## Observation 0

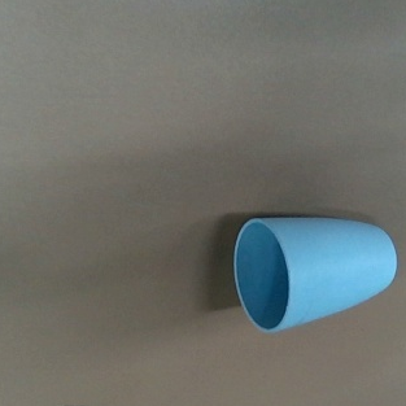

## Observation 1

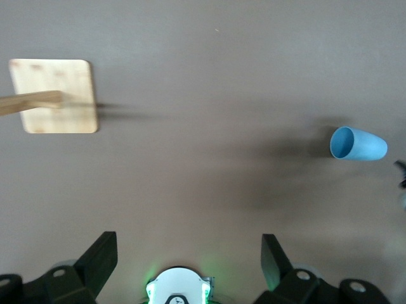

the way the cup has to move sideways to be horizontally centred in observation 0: left.
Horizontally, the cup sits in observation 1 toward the right.
